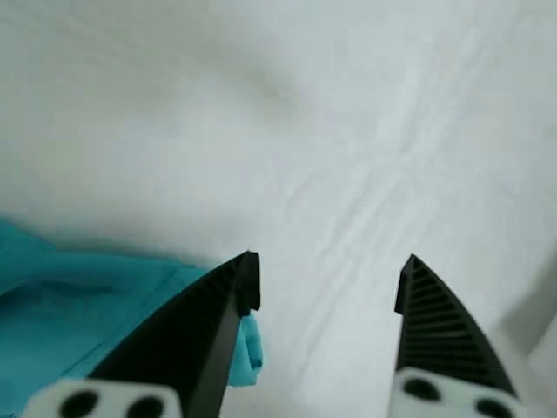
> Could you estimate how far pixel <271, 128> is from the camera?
171 mm.
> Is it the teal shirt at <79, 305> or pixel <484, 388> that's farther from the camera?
The teal shirt at <79, 305>.
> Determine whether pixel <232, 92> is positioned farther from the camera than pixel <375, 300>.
No.
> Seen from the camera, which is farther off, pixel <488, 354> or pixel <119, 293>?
Pixel <119, 293>.
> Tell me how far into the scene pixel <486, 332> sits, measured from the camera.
207 mm.
